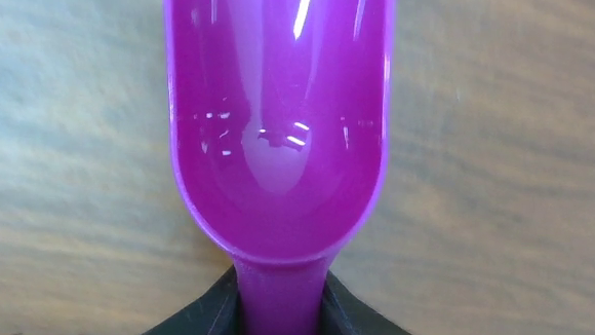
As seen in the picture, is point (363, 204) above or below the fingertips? above
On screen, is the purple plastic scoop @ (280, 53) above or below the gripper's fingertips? above
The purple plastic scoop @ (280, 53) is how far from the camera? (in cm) 11.8
